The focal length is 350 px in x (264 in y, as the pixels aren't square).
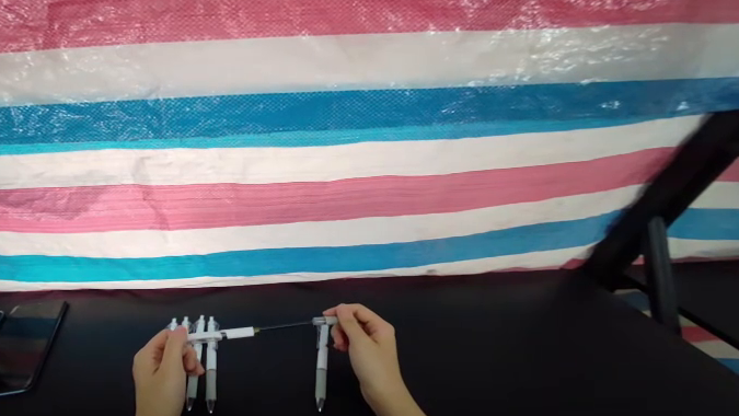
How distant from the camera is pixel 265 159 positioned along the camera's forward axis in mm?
345

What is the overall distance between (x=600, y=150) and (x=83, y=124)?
22.56 inches

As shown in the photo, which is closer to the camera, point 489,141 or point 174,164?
point 174,164

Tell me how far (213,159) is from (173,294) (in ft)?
1.092

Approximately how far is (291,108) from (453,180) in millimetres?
226

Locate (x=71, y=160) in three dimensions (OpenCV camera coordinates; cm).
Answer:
(-31.4, -6.8, 29.4)

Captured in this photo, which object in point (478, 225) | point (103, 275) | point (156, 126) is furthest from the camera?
point (478, 225)

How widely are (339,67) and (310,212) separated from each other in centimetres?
20.5

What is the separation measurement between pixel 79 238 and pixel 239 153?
0.238 metres

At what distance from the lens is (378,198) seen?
43.2 cm

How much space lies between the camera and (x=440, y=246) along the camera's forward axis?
547mm

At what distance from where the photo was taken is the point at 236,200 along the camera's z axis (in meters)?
0.366

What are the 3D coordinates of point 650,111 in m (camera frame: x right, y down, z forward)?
(0.256, -0.125, 0.438)

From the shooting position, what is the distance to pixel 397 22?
0.979ft

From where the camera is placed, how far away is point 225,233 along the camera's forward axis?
0.390 metres

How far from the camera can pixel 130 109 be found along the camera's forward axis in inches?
10.15

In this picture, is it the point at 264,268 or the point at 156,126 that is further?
the point at 264,268

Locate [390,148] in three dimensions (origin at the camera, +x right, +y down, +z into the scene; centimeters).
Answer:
(1.9, -8.1, 38.1)

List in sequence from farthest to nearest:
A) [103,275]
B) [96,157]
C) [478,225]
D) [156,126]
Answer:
[478,225] → [103,275] → [96,157] → [156,126]

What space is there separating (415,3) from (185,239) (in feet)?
1.237

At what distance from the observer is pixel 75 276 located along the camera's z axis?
0.381 metres

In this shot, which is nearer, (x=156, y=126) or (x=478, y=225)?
(x=156, y=126)

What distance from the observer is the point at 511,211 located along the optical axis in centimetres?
54.6
